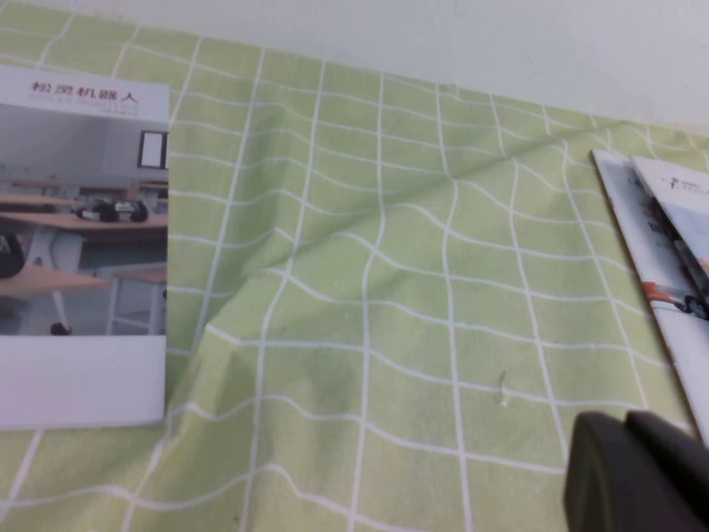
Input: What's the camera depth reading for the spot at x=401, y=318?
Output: 13.8 inches
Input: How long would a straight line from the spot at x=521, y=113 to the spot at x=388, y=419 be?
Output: 13.3 inches
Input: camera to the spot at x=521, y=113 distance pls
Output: 21.7 inches
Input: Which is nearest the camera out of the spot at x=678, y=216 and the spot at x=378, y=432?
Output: The spot at x=378, y=432
